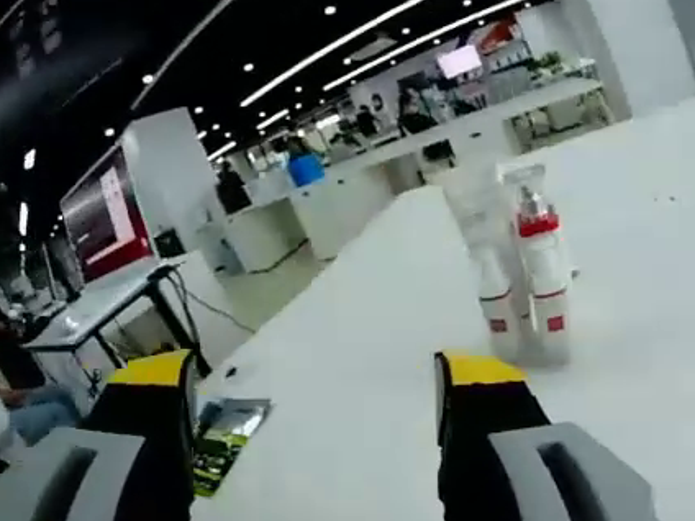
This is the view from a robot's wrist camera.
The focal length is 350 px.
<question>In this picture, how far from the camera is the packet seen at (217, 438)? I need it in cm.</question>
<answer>It's about 35.7 centimeters away.</answer>
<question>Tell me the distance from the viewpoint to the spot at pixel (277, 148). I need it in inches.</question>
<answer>Looks like 175.5 inches.</answer>
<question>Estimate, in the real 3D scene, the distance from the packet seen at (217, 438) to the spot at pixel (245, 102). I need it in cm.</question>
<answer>Just about 501.2 centimeters.</answer>
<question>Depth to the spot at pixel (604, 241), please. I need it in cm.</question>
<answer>Around 40.1 centimeters.</answer>
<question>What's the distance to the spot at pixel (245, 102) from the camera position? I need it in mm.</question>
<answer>The camera is 4497 millimeters from the spot at pixel (245, 102).</answer>
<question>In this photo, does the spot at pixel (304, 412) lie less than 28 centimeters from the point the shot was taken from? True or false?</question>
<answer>False</answer>
